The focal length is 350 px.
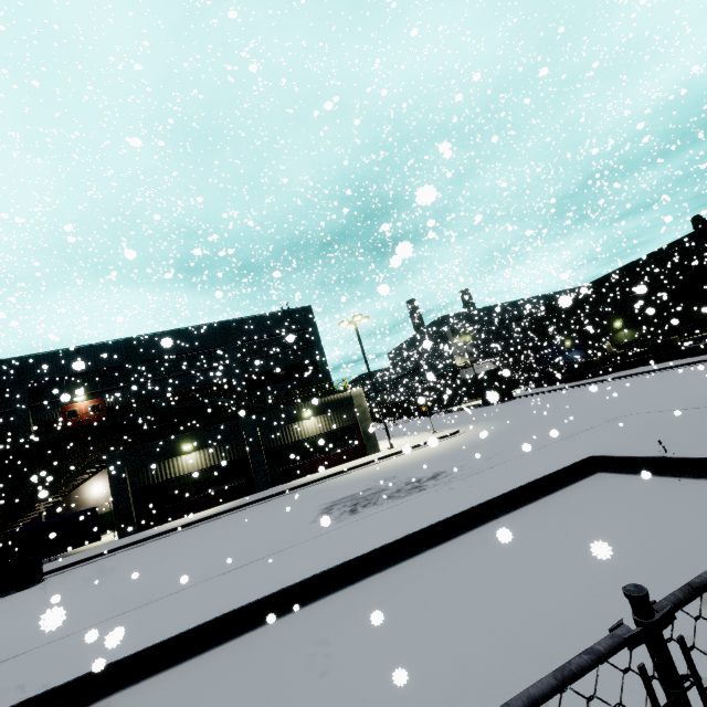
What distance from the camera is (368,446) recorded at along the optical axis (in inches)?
1016

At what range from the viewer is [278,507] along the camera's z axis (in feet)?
56.3

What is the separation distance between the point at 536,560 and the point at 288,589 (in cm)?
470

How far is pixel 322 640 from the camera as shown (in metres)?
5.75

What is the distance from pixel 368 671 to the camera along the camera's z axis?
187 inches

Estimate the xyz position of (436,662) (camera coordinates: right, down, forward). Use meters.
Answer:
(1.07, 3.97, 4.55)

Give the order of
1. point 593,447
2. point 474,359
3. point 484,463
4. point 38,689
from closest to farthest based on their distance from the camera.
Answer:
point 38,689, point 593,447, point 484,463, point 474,359

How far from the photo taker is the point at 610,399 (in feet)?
66.8

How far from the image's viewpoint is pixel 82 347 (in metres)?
29.8

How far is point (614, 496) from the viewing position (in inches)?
311

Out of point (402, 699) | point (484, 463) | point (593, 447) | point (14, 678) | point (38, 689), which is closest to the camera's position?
point (402, 699)

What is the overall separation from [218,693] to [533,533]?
20.4 ft

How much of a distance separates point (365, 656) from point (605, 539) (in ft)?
15.0

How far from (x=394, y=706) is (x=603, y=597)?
313cm

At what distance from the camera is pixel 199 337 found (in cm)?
3247

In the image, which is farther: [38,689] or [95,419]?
[95,419]

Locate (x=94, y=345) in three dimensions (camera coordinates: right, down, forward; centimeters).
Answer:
(-2202, -70, 3005)

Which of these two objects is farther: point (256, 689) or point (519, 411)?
point (519, 411)

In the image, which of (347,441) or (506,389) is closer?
(347,441)

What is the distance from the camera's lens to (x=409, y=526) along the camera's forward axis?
8414mm

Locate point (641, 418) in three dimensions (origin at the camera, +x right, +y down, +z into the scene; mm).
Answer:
(10119, 2272, 12430)

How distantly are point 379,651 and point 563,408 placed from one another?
21.5 metres

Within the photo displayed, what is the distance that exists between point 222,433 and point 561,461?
20.1 meters
